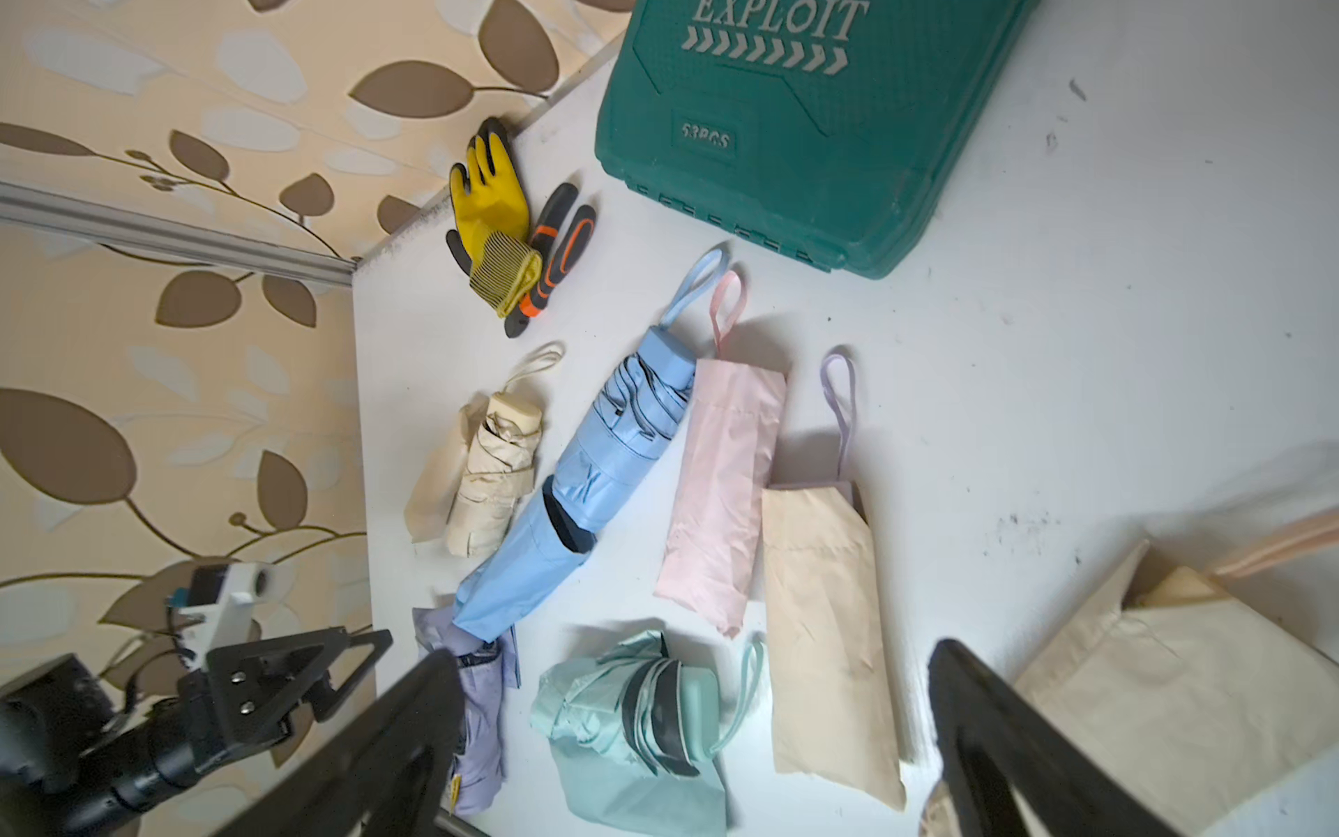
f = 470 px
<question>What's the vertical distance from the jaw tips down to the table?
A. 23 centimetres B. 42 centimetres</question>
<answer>A</answer>
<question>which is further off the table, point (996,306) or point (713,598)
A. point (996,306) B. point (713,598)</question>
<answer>B</answer>
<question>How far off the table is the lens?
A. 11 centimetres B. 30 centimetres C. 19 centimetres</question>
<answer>B</answer>
